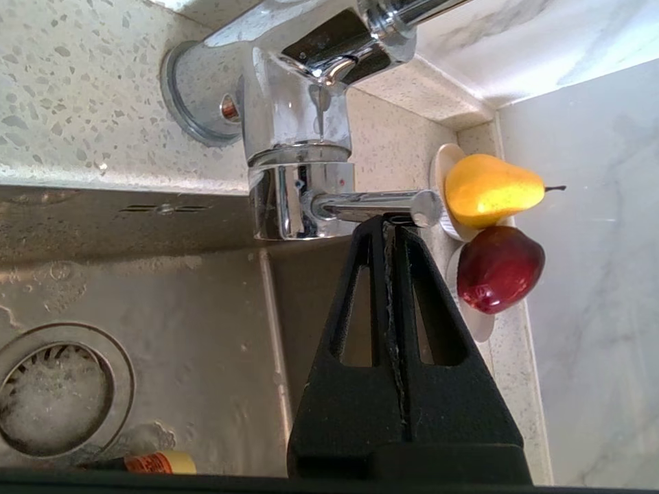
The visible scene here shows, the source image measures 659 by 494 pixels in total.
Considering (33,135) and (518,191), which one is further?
(518,191)

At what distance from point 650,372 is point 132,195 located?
49.0 centimetres

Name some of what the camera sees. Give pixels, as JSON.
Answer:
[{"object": "faucet handle", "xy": [375, 204]}]

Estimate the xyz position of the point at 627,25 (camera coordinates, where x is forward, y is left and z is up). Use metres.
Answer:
(0.349, -0.235, 0.175)

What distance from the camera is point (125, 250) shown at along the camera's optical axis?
0.406 meters

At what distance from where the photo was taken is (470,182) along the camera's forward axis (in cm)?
44.6

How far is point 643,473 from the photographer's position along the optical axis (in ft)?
1.446

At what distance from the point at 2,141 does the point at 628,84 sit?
0.512 metres

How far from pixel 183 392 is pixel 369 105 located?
0.332 m

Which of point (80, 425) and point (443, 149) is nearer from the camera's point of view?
point (80, 425)

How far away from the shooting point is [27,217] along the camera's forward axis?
0.225 m

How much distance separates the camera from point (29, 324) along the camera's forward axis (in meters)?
0.363

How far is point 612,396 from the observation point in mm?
455

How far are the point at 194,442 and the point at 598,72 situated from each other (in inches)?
21.68

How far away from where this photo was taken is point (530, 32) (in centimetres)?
33.9

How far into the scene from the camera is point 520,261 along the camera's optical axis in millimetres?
422

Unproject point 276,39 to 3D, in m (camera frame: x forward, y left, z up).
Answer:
(0.184, 0.021, 0.084)

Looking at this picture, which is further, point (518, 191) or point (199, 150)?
point (518, 191)
